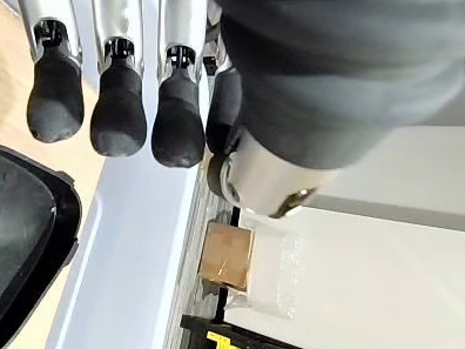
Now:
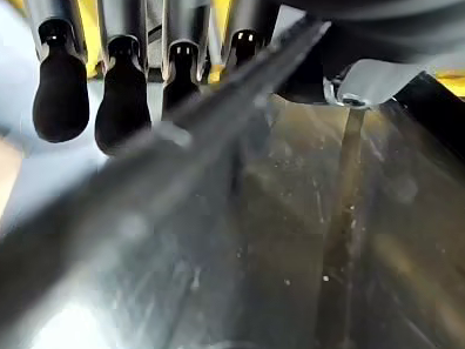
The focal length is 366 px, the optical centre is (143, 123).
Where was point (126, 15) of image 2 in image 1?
moved
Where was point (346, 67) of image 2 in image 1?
on the gripper
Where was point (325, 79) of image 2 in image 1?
on the gripper
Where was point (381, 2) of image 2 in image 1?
on the gripper
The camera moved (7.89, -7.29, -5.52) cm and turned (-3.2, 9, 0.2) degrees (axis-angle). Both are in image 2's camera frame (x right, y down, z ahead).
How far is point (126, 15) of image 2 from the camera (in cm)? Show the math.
Same point in image 1: it moved, so can't triangulate
Estimated depth: about 14.4 cm
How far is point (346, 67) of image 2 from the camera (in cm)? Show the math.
Same point in image 1: it moves with the camera, so can't triangulate
Estimated depth: about 9.5 cm
